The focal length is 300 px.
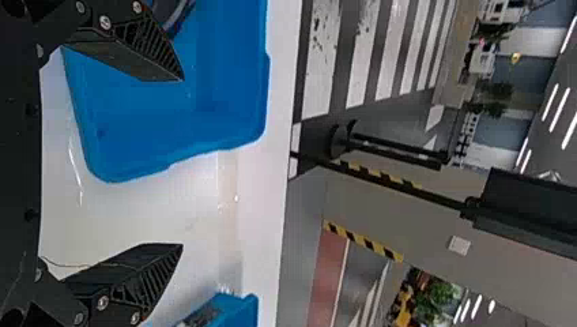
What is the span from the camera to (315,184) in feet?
8.441

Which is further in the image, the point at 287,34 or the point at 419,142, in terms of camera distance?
the point at 419,142

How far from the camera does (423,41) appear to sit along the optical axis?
13.997ft

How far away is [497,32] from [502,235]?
900.3cm

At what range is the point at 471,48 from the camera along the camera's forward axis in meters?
7.684

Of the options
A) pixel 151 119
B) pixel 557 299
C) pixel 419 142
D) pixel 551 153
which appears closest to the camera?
pixel 151 119

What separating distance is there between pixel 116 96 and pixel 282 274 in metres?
2.447

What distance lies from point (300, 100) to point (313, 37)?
1.371 feet

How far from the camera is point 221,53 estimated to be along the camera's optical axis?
0.412m

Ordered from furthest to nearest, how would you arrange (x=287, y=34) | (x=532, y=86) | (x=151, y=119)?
(x=532, y=86) → (x=287, y=34) → (x=151, y=119)

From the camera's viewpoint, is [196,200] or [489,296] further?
[489,296]

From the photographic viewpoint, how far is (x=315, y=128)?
230.8cm

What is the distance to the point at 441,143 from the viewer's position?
9073 mm

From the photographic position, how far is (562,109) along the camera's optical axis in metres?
7.583

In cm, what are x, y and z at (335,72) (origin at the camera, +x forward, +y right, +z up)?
(232.9, 36.9, 70.9)

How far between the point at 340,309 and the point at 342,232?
2165 mm

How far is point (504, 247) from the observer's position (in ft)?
6.746

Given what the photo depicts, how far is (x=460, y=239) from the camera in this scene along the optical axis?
86.93 inches

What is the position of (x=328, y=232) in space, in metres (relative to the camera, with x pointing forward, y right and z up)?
(3.151, 0.426, -0.747)

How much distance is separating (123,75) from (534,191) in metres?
1.686

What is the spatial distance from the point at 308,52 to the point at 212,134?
5.606ft

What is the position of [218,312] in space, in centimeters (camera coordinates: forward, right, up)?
(51.1, -12.3, -26.2)

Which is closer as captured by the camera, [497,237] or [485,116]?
[497,237]
